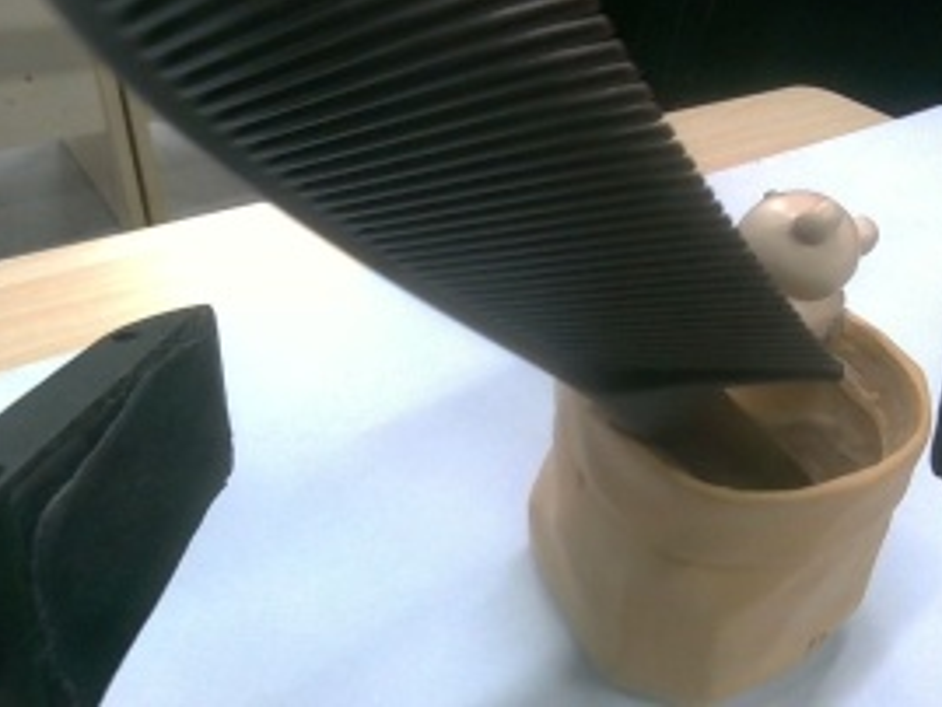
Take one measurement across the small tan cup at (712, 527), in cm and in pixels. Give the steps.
Real size ≈ 8.5 cm
Endpoints: (542, 569), (909, 479)
Size in the image = √((909 - 542)² + (569 - 479)²) = 378 px
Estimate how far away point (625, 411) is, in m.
0.131
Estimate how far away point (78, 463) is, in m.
0.065
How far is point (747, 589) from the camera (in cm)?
14.4
